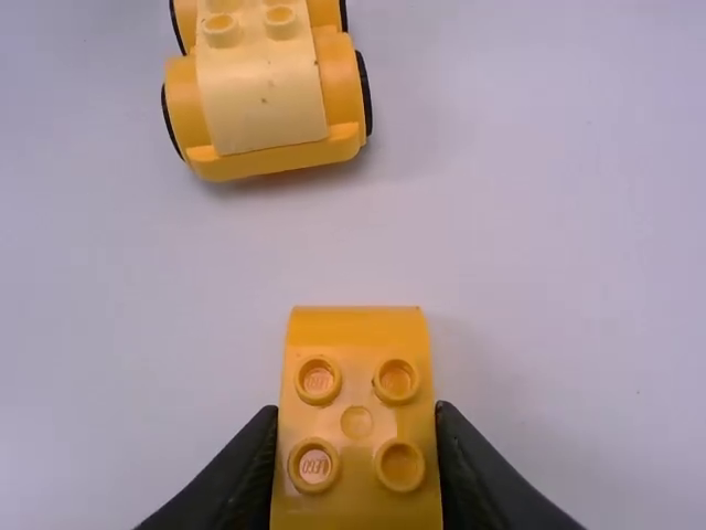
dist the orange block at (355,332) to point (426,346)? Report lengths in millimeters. Approximately 15 mm
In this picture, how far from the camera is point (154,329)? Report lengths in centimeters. Approximately 12 cm
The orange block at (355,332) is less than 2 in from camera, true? No
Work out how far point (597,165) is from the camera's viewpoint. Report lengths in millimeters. Approximately 139 mm
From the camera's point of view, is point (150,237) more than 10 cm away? Yes
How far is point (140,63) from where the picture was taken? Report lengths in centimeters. Approximately 17 cm
